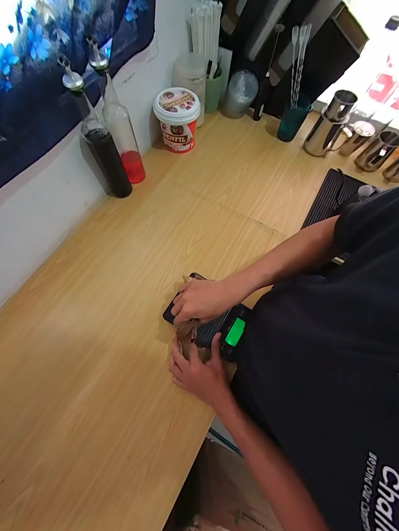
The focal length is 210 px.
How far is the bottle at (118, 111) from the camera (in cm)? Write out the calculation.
Opposite edges: (87, 38), (141, 182)
True size ≈ 38.1 cm
Size in the image = √((141 - 87)² + (182 - 38)²) = 154 px
Distance from the camera = focal length · true size / size in the image = 210 · 38.1 / 154 = 52.0 cm
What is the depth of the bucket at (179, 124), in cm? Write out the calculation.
Opposite edges: (176, 87), (176, 153)
True size ≈ 20.7 cm
Size in the image = 153 - 87 = 66 px
Distance from the camera = focal length · true size / size in the image = 210 · 20.7 / 66 = 65.9 cm
